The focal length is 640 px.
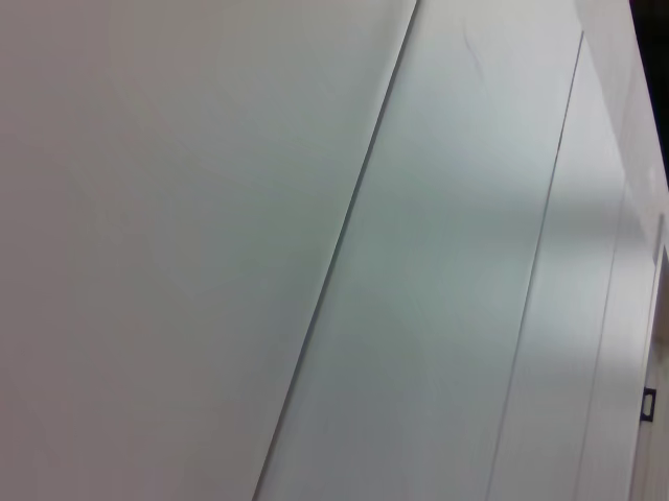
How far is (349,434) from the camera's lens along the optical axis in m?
0.469

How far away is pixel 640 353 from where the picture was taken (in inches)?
57.73

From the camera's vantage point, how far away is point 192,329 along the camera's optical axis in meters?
0.348

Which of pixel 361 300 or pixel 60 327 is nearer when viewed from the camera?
pixel 60 327

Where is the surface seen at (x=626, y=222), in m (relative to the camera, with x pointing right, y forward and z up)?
(0.609, 1.310, 0.062)

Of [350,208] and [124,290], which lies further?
[350,208]

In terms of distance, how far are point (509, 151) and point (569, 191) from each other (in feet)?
0.851

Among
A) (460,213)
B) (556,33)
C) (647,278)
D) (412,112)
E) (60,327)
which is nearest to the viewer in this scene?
(60,327)

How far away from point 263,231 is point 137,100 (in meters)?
0.112

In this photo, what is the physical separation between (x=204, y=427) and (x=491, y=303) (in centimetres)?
42.5

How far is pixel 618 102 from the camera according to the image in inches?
47.95

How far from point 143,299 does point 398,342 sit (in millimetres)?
262

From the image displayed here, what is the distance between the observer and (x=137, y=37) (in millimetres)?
319

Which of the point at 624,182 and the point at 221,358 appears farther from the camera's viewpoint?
the point at 624,182

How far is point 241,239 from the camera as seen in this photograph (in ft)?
1.238

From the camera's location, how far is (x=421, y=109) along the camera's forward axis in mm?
554

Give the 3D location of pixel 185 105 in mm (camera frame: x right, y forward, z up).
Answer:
(-76, 342, 79)

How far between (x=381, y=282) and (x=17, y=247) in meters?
0.291

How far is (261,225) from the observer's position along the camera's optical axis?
39.2cm

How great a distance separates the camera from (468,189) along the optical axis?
643mm

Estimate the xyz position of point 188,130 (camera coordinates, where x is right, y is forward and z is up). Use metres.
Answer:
(-0.075, 0.344, 0.066)

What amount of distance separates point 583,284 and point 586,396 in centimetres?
19.2

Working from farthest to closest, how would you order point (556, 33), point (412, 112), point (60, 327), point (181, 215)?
point (556, 33), point (412, 112), point (181, 215), point (60, 327)
